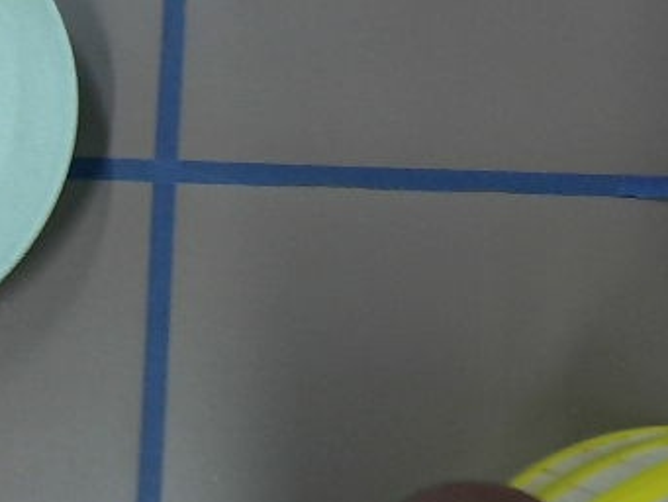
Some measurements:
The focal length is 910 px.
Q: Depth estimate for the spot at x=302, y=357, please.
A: 0.38 m
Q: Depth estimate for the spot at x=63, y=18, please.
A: 0.40 m
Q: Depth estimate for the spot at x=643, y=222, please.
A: 0.38 m
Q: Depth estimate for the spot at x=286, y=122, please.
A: 0.39 m
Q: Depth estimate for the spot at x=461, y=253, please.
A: 0.38 m
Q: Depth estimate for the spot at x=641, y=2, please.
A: 0.40 m
